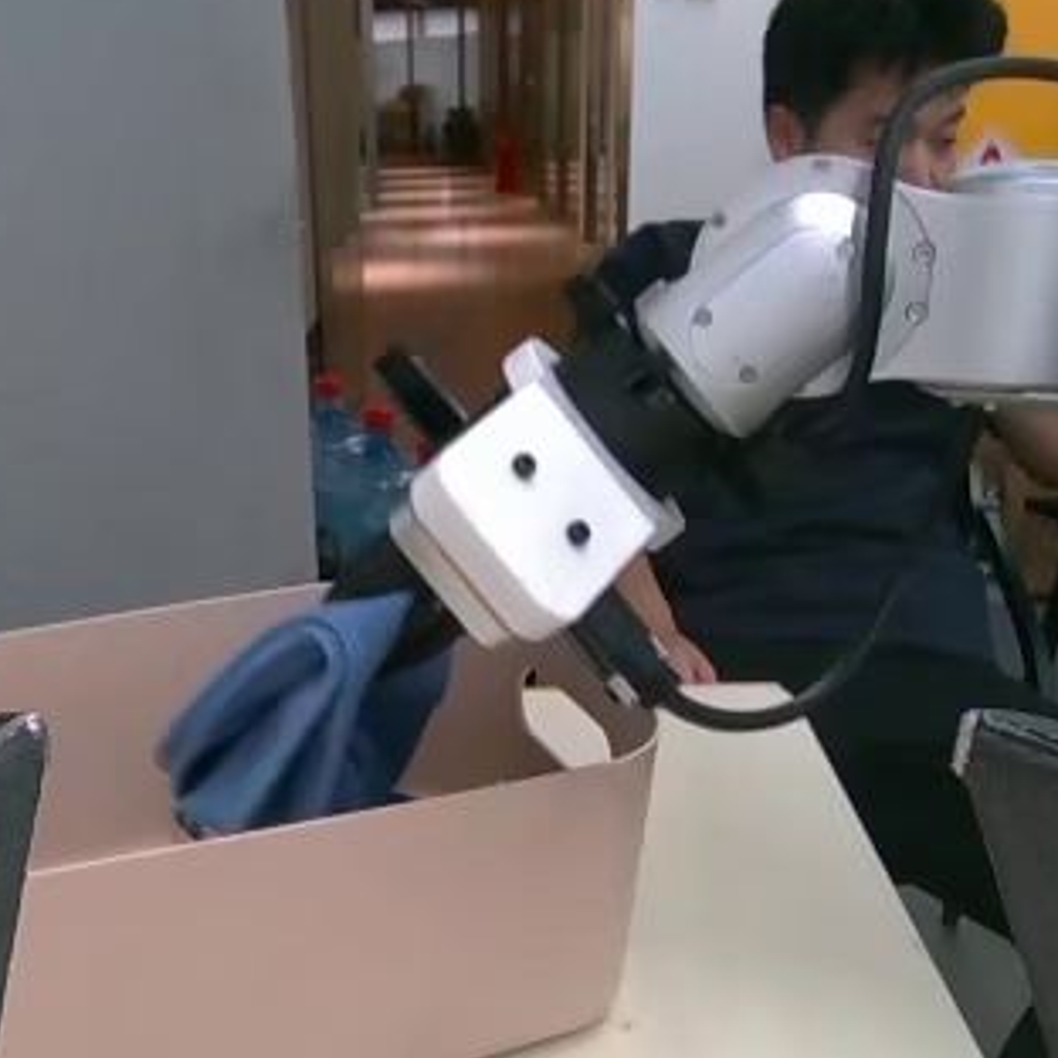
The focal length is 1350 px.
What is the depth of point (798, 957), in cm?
42.3
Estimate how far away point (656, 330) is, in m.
0.33
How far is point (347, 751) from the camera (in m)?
0.37
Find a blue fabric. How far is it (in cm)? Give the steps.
Pixel: (300, 737)
Endpoints: (163, 743), (446, 686)
Apparent size = sqrt((446 - 163)^2 + (743 - 686)^2) = 289 px
Real size: about 8.3 cm
Depth = focal length * real size / apparent size = 1350 * 8.3 / 289 = 38.8 cm
